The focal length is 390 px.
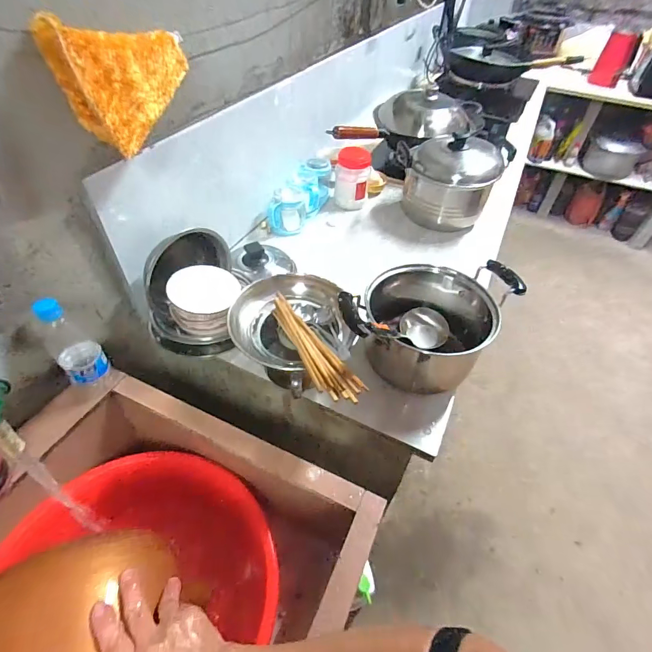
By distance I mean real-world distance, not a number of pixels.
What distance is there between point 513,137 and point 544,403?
1139 mm

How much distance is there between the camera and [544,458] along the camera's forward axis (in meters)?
1.44

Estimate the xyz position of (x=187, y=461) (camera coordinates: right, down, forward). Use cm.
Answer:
(-23.9, 23.3, 66.6)

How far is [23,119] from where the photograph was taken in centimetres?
47.6

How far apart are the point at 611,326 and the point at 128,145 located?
232.3cm

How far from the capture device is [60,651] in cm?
40.9

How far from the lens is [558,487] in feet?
4.47

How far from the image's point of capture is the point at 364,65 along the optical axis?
54.86 inches

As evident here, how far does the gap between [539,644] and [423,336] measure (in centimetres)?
103.2

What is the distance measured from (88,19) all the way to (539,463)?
172.2 centimetres

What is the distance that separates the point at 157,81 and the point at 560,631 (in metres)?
1.66

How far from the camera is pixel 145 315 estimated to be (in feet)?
2.57

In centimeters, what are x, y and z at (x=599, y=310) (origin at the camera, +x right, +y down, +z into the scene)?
(150.5, -8.7, 212.1)

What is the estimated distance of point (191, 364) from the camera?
818 millimetres

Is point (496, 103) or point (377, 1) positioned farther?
point (496, 103)

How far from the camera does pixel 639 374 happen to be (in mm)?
1838

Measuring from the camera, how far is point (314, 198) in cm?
104.1

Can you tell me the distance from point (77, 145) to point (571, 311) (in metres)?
2.40

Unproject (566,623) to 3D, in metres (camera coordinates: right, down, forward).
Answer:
(0.711, 0.878, 1.141)

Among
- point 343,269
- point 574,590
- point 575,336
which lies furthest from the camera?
point 575,336

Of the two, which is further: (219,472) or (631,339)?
(631,339)

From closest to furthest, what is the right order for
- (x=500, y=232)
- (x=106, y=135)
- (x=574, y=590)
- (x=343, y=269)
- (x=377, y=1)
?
(x=106, y=135), (x=343, y=269), (x=500, y=232), (x=574, y=590), (x=377, y=1)

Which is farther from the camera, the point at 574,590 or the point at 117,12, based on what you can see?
the point at 574,590
